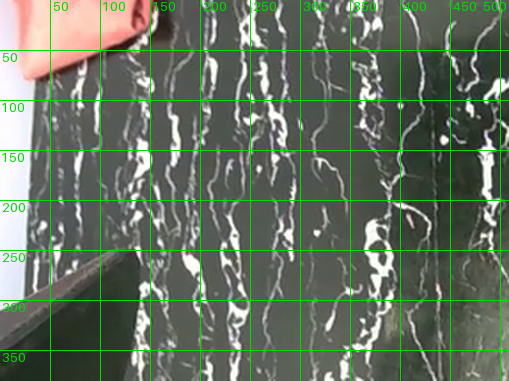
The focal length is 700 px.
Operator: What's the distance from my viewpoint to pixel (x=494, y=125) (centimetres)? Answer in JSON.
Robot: {"answer_cm": 46.7}
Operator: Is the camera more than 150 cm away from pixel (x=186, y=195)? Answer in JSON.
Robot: {"answer": false}
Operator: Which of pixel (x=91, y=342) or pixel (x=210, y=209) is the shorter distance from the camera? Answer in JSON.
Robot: {"answer": "pixel (x=91, y=342)"}
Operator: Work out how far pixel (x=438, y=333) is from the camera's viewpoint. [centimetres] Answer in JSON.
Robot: {"answer_cm": 48.4}
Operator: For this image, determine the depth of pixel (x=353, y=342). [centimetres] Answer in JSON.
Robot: {"answer_cm": 53.6}
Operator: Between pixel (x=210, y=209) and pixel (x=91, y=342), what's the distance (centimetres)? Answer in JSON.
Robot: {"answer_cm": 54.3}
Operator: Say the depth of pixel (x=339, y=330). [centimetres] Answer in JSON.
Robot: {"answer_cm": 54.7}
